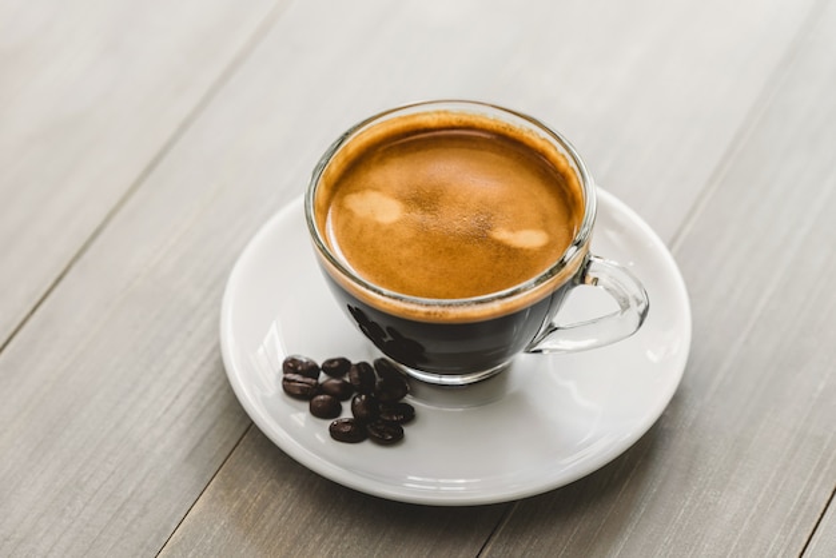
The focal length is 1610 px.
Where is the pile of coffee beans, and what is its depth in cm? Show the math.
Location: (355, 387)
Edge pixels: (282, 369), (411, 419)
Span in pixels = sqrt((411 - 282)^2 + (419 - 369)^2) = 138 px
Actual span ≈ 3.9 cm
Distance from the camera = focal length * actual span / span in pixels = 1610 * 3.9 / 138 = 45.5 cm
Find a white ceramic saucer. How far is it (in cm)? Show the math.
Location: (457, 423)
Edge pixels: (225, 363), (673, 391)
Span in pixels = sqrt((673 - 225)^2 + (391 - 363)^2) = 449 px
Actual span ≈ 12.5 cm
Distance from the camera = focal length * actual span / span in pixels = 1610 * 12.5 / 449 = 44.8 cm
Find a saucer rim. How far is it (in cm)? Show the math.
Location: (425, 495)
Edge pixels: (241, 399), (685, 367)
Span in pixels = sqrt((685 - 241)^2 + (399 - 367)^2) = 445 px
Actual span ≈ 12.0 cm
Distance from the camera = focal length * actual span / span in pixels = 1610 * 12.0 / 445 = 43.4 cm
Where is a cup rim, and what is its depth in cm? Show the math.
Location: (457, 302)
Edge pixels: (305, 206), (596, 211)
Span in pixels = sqrt((596 - 305)^2 + (211 - 206)^2) = 291 px
Actual span ≈ 7.7 cm
Distance from the camera = focal length * actual span / span in pixels = 1610 * 7.7 / 291 = 42.6 cm
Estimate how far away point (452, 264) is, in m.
0.433
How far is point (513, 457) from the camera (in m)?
0.433
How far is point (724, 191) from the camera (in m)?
0.510
